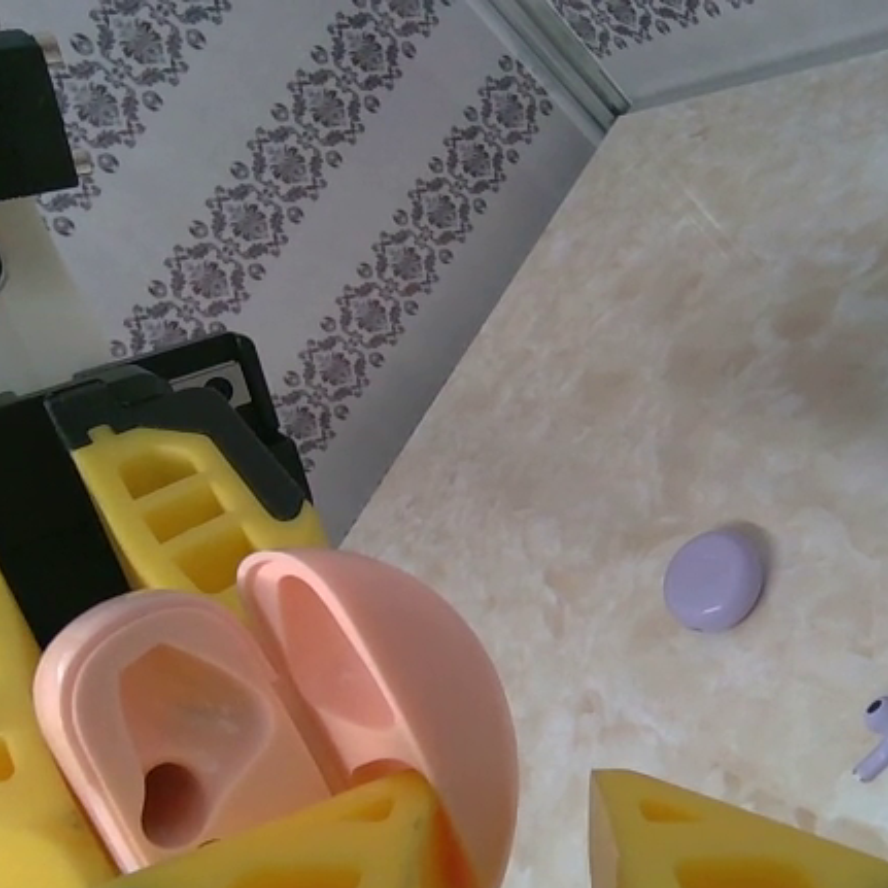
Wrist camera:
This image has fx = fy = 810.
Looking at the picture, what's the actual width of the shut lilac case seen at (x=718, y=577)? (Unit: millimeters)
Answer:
50 mm.
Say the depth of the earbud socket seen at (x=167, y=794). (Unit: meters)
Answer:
0.087 m.
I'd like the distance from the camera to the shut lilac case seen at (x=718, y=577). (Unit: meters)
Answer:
0.374 m.
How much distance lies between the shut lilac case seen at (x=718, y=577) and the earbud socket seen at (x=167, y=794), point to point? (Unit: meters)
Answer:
0.315 m.
